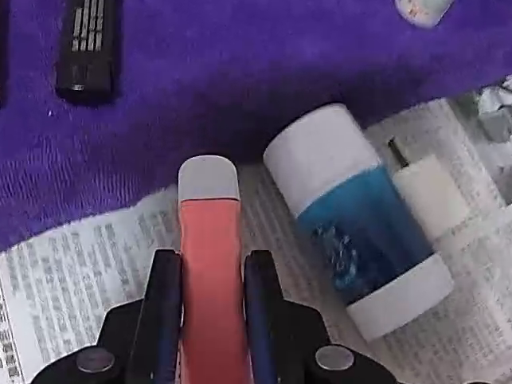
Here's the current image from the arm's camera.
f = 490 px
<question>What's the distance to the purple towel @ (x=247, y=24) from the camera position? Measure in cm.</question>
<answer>I'd estimate 22 centimeters.</answer>
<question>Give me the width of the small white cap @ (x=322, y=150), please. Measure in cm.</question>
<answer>Somewhere near 3 centimeters.</answer>
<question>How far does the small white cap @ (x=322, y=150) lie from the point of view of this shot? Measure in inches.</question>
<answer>I'd estimate 6 inches.</answer>
